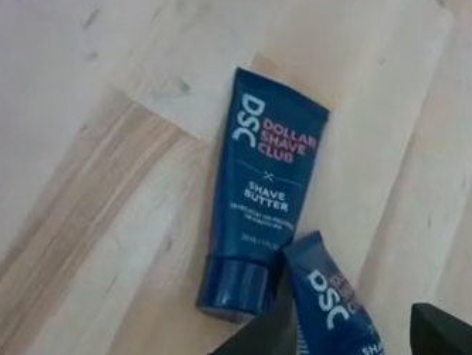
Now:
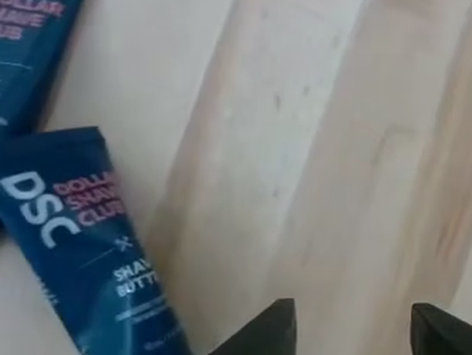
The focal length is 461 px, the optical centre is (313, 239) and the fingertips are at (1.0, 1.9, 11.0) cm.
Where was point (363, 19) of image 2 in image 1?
out of view
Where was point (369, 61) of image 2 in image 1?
out of view
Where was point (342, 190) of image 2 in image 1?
[462, 290]
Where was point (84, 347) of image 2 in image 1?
out of view
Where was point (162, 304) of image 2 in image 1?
out of view
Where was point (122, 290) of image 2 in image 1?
out of view
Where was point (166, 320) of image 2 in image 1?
out of view
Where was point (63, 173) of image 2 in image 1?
[330, 271]
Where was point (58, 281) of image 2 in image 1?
out of view
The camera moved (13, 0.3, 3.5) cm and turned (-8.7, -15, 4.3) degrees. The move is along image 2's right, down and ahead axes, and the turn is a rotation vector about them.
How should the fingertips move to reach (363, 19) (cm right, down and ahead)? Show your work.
In image 1: out of view, so can't triangulate
Depth by eye ~ 17.9 cm
Right of the camera = (x - centre x) * depth / focal length = (363 - 313) * 17.9 / 461 = 1.9 cm
Down from the camera = (y - centre y) * depth / focal length = (19 - 239) * 17.9 / 461 = -8.5 cm
Offset = (right, down, depth) - fingertips = (1.9, -8.5, 17.9) - (1.0, 1.9, 11.0) = (0.9, -10.4, 6.9) cm
Would closing now pinch that exact spot? no
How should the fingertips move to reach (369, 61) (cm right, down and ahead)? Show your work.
In image 1: out of view, so can't triangulate
Depth by eye ~ 18.0 cm
Right of the camera = (x - centre x) * depth / focal length = (369 - 313) * 18.0 / 461 = 2.2 cm
Down from the camera = (y - centre y) * depth / focal length = (61 - 239) * 18.0 / 461 = -7.0 cm
Offset = (right, down, depth) - fingertips = (2.2, -7.0, 18.0) - (1.0, 1.9, 11.0) = (1.2, -8.9, 7.0) cm
Would closing now pinch that exact spot? no
